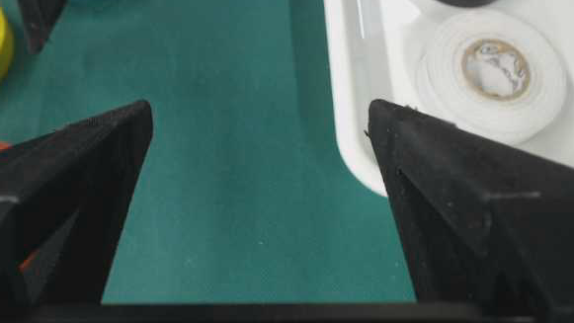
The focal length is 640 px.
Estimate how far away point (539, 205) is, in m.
0.086
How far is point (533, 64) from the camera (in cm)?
33.9
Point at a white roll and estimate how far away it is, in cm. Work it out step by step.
Pixel: (490, 75)
Opposite edges: (426, 49), (563, 103)
Size in pixels = sqrt((563 - 426)^2 + (103 - 49)^2) = 147 px
Actual size ≈ 7.5 cm
Distance = focal length * actual size / size in pixels = 640 * 7.5 / 147 = 32.7 cm
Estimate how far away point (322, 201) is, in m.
0.318
